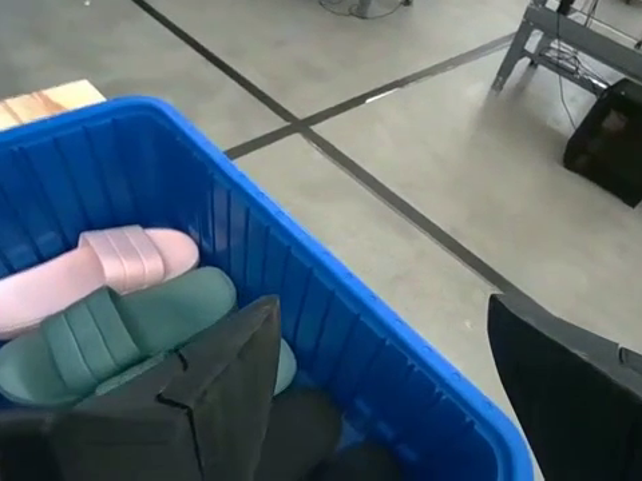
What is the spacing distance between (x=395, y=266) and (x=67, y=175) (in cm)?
141.6

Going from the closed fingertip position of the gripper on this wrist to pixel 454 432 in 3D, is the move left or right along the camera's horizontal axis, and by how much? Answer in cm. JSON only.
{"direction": "right", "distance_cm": 9.8}

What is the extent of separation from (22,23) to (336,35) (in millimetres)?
1864

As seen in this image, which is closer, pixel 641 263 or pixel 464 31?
pixel 641 263

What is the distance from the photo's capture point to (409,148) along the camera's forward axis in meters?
2.32

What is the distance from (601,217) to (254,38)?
2334 millimetres

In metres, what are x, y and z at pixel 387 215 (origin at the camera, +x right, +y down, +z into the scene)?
(0.304, -0.113, 1.981)

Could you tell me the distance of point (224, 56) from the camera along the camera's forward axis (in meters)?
2.67

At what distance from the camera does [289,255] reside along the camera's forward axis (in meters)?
0.46

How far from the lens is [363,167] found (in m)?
2.17

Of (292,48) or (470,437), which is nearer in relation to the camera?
(470,437)

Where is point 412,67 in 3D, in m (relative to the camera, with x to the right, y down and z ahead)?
(0.619, -1.167, 2.893)

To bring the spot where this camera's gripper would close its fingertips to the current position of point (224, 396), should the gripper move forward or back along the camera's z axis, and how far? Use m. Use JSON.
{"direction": "back", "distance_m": 0.037}

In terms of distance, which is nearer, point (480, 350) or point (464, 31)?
point (480, 350)

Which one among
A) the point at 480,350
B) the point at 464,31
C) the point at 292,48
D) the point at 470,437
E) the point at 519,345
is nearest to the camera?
the point at 519,345

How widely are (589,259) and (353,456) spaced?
1940mm

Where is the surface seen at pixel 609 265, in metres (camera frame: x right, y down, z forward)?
(1.352, 0.116, 1.940)

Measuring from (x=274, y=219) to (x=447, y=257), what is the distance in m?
1.53

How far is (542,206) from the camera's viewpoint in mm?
2152

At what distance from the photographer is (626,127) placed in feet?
6.83

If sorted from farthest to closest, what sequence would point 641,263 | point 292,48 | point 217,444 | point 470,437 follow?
1. point 292,48
2. point 641,263
3. point 470,437
4. point 217,444

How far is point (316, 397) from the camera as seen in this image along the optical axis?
0.49 metres

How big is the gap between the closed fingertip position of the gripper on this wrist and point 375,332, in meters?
0.30

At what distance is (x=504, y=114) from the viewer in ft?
8.75

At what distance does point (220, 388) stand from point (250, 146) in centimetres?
217.7

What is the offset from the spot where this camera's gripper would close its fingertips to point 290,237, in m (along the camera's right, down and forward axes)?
(-0.049, -0.021, 0.336)

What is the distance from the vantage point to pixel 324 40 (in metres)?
2.96
